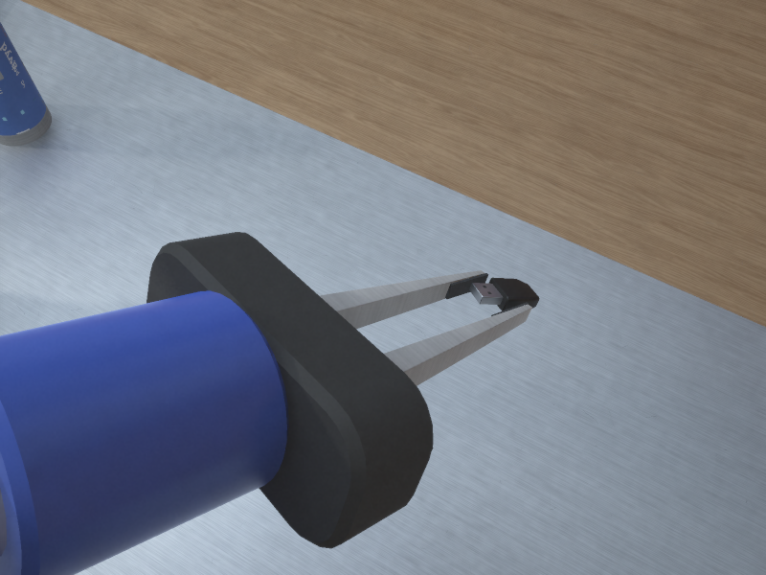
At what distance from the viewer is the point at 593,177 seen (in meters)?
1.473

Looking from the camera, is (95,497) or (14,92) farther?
(14,92)

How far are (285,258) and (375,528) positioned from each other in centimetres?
25.0

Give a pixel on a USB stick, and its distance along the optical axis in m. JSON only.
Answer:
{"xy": [504, 293], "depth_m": 0.334}

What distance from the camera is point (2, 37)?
2.049 feet

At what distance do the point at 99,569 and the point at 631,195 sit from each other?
4.110 feet

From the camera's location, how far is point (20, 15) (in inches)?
31.68

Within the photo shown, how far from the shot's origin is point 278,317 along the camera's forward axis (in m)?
0.226

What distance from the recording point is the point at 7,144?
0.699 m

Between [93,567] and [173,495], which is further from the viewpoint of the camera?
[93,567]

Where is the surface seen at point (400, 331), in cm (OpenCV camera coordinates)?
(1.5, 3.7, 59.4)

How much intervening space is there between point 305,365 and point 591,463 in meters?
0.389

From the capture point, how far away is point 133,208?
0.661m

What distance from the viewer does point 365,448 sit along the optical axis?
197mm

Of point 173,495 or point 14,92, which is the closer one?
point 173,495

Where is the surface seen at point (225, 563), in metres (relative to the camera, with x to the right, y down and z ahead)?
(-0.112, 0.196, 0.497)

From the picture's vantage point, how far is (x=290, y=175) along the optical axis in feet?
2.237

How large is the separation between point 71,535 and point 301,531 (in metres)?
0.075
